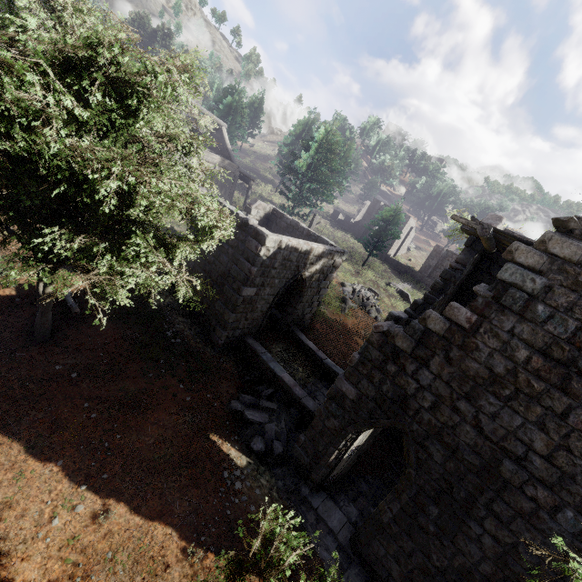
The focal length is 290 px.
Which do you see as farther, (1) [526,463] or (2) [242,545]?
(2) [242,545]

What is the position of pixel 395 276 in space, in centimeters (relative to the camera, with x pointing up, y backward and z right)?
(182, -3759, 1345)

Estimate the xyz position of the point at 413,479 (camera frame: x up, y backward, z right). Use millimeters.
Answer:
(-4547, -7012, 2947)

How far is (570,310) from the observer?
5359mm

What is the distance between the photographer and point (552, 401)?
5.52 metres

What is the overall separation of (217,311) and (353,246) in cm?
2960

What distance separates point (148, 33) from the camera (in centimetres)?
6719

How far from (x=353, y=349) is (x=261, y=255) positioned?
973 cm

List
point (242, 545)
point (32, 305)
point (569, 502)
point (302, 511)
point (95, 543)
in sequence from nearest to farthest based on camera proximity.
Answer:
point (569, 502) < point (95, 543) < point (242, 545) < point (302, 511) < point (32, 305)

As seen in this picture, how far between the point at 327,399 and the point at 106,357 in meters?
6.90

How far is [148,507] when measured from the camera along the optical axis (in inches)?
258

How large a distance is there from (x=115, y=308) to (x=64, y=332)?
1898mm

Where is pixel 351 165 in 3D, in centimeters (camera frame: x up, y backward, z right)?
(1547, -3575, 743)

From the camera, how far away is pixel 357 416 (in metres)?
7.97

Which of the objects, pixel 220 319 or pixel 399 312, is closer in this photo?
pixel 399 312

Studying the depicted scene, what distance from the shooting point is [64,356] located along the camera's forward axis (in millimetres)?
8406

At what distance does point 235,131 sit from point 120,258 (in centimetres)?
3311

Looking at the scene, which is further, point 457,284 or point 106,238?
point 457,284

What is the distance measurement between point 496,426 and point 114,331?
1111 centimetres

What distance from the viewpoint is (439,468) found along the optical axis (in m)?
6.72

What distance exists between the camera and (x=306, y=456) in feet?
29.6

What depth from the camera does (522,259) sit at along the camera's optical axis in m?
5.74

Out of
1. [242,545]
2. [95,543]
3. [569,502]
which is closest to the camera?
[569,502]
